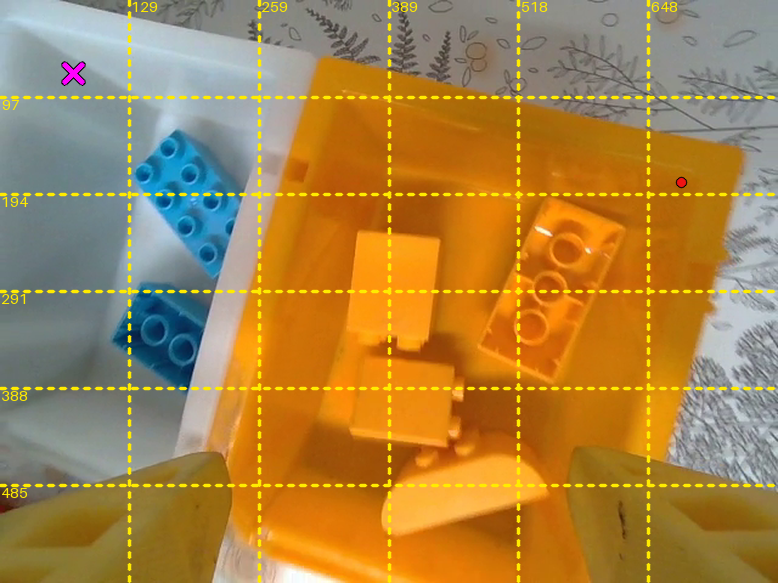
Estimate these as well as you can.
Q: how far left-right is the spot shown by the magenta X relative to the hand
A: left by 12.5 cm
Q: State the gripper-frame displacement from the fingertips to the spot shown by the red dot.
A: right by 7.7 cm, then up by 4.5 cm, then forward by 5.7 cm
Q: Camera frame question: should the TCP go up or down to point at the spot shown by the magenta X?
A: up
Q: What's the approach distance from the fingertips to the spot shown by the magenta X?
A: ~13.4 cm
